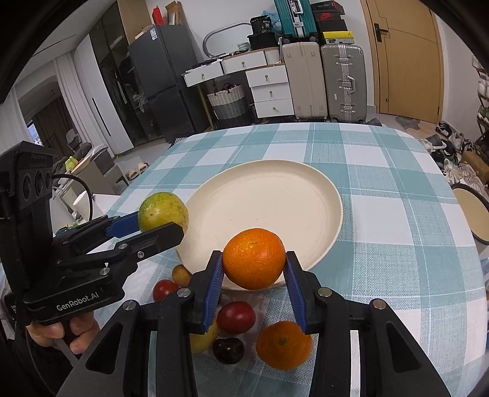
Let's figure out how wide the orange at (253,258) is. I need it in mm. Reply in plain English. The estimated width of the orange at (253,258) is 38 mm.
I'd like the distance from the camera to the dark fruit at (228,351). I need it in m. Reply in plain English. The dark fruit at (228,351) has a depth from the camera of 0.112 m.
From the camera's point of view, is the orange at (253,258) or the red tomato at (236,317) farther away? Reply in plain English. From the camera's viewpoint, the farther of the red tomato at (236,317) and the orange at (253,258) is the red tomato.
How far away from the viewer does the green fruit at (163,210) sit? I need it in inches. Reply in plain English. The z-distance from the camera to the green fruit at (163,210) is 5.4 in.
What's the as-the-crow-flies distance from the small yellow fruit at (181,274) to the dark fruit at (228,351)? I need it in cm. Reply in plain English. Straight-line distance, the small yellow fruit at (181,274) to the dark fruit at (228,351): 9.2 cm.
